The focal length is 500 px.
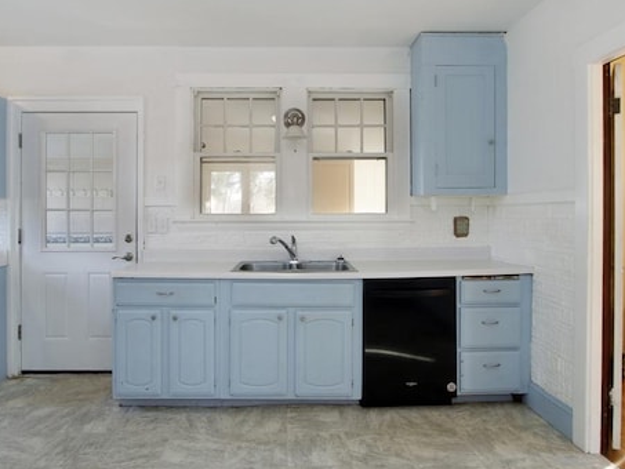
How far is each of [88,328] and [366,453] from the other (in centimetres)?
235

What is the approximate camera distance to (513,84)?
3361 mm

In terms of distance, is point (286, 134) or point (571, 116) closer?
point (571, 116)

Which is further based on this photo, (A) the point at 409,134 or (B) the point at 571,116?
(A) the point at 409,134

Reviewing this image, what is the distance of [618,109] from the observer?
2.54 m

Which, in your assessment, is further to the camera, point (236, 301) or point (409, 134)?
point (409, 134)

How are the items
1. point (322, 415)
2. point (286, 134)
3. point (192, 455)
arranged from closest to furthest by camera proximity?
point (192, 455) → point (322, 415) → point (286, 134)

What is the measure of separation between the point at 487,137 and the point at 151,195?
8.20 ft

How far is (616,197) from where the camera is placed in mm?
2551

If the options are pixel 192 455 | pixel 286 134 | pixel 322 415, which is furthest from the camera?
pixel 286 134

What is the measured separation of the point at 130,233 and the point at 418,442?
8.22 feet

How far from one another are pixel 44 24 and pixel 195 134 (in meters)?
1.20

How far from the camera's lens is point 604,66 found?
2.54m

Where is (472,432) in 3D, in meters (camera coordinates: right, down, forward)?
(0.91, 1.12, 2.88)

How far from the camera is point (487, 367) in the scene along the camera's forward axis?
3.23 metres

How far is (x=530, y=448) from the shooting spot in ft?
8.79

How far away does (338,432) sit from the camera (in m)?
2.89

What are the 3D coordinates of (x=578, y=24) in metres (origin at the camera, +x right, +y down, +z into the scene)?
(1.43, -1.13, 2.63)

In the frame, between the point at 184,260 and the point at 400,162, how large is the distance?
1803 mm

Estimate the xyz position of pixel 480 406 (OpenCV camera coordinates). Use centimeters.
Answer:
(109, 110, 326)

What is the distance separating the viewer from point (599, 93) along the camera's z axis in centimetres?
254

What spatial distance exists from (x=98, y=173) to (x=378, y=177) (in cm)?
215

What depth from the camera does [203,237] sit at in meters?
3.83
